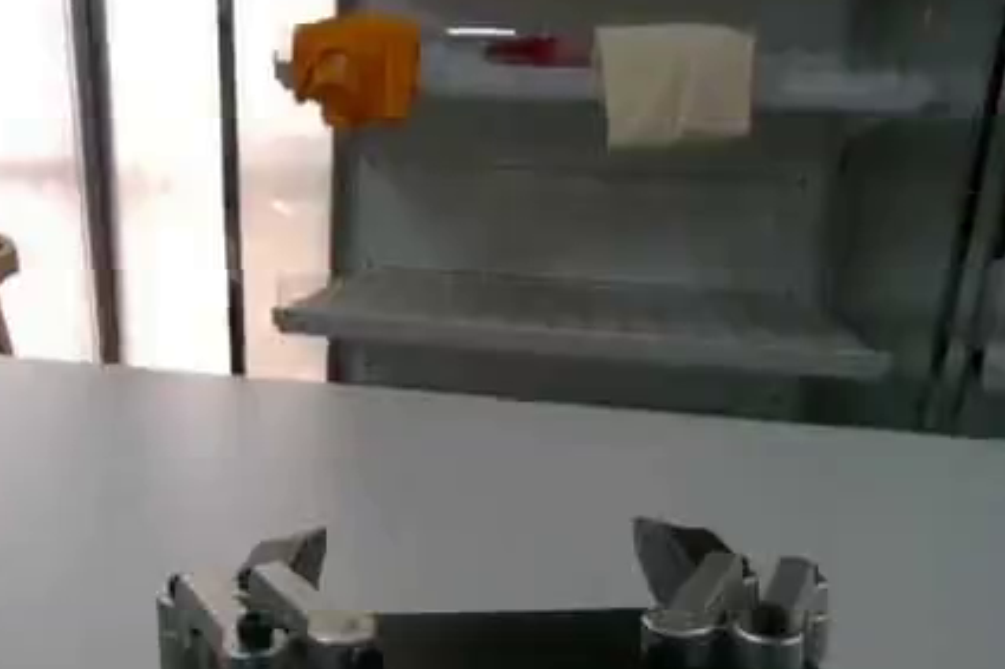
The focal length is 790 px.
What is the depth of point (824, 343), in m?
1.142
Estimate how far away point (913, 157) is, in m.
1.118
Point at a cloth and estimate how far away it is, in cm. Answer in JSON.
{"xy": [677, 69], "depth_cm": 103.6}
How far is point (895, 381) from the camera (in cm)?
112.5
